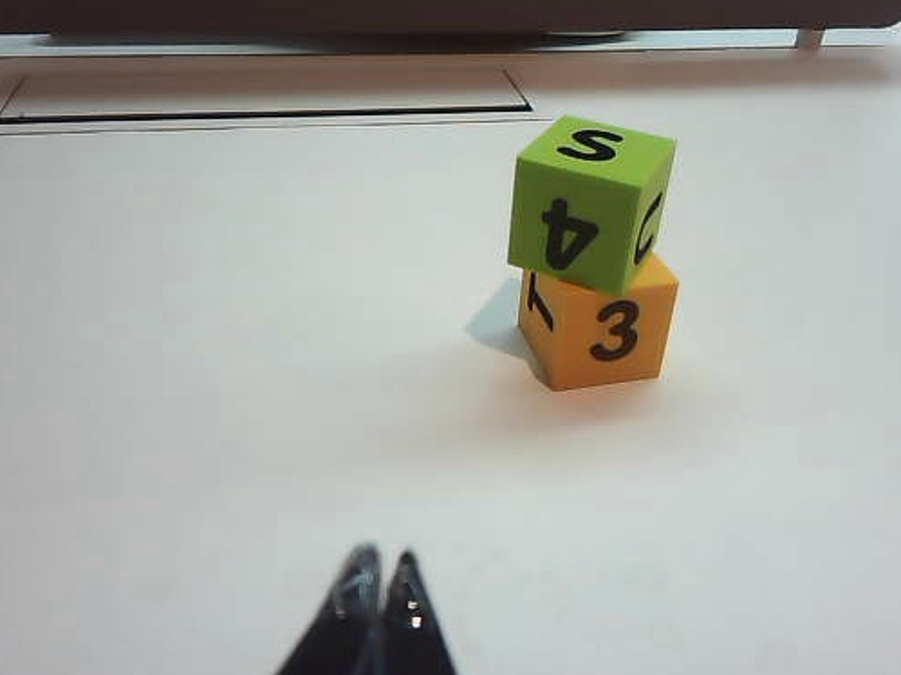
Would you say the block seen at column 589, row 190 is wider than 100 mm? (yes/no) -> No
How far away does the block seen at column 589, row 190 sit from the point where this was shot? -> 31.0 cm
